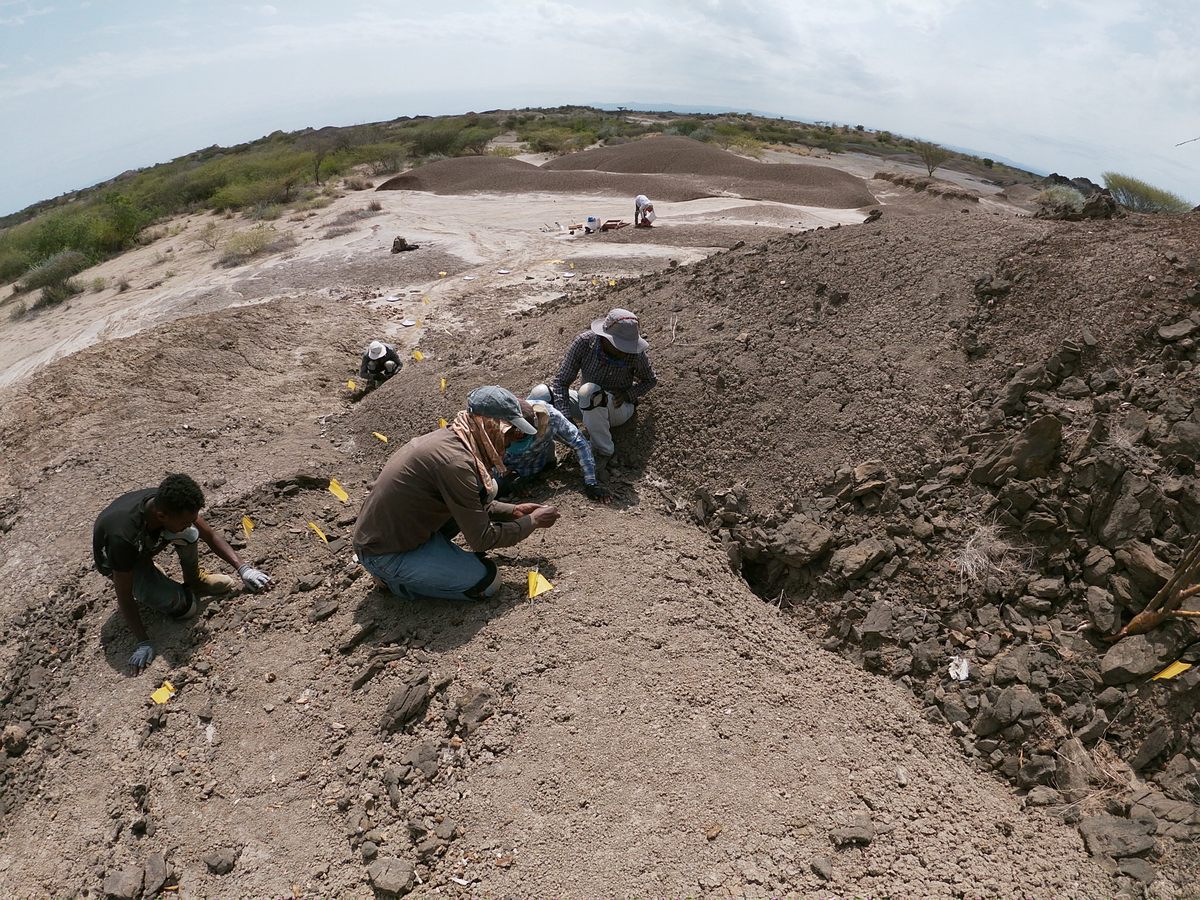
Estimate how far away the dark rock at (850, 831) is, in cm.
256.6
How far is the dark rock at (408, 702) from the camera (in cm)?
316.2
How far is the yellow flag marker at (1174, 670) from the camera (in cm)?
281.4
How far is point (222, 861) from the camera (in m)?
2.832
